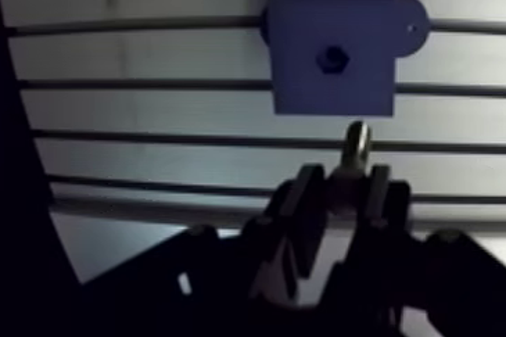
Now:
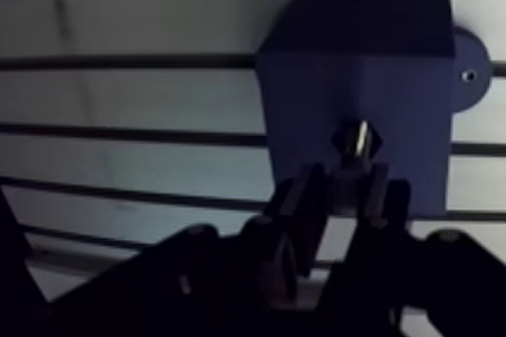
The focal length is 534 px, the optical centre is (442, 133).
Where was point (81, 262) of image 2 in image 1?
[99, 205]
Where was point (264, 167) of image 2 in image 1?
[268, 107]
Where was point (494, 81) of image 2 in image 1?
[431, 33]
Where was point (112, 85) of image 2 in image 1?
[146, 43]
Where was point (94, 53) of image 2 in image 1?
[134, 17]
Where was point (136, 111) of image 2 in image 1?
[164, 63]
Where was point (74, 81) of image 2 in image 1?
[114, 40]
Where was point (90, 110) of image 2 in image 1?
[126, 64]
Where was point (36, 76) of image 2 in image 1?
[82, 38]
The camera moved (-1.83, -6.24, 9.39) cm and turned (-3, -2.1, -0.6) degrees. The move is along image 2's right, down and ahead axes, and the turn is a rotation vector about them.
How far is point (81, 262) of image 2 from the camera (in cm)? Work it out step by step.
Same point in image 1: (99, 205)
Lens distortion: too large to triangulate
Estimated depth ≈ 34.9 cm
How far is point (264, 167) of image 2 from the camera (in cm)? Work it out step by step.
Same point in image 1: (268, 107)
Lens distortion: too large to triangulate
Estimated depth ≈ 30.1 cm
